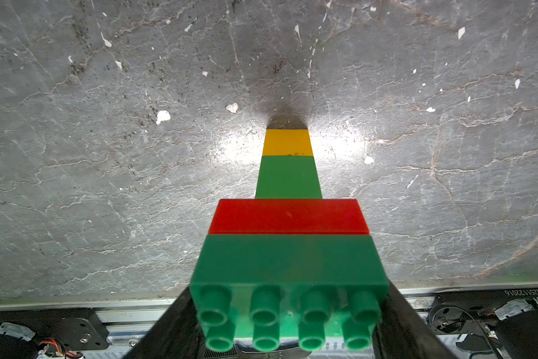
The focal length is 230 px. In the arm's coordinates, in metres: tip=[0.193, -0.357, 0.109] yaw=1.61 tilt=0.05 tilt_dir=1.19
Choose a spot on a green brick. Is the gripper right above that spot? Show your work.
Green brick: pixel (287, 179)
Going straight down, the gripper lands at: (290, 288)
Error right in the image ~ 0.000 m
Error up in the image ~ 0.022 m
Image right, in the arm's axes = (cos(yaw), sin(yaw)) = (cos(1.61), sin(1.61)) = (-0.039, 0.999)
Image up, in the arm's axes = (-sin(yaw), cos(yaw)) = (-0.999, -0.039)
Move = error right * image right + error up * image up = 0.000 * (-0.039, 0.999) + 0.022 * (-0.999, -0.039) = (-0.022, -0.001) m
Target = tip + move = (0.193, -0.357) + (-0.022, -0.001) = (0.171, -0.358) m
Length of the move = sqrt((-0.022)**2 + (-0.001)**2) = 0.022 m
Lined up (within 0.02 m)? 0.022 >= 0.02, so no
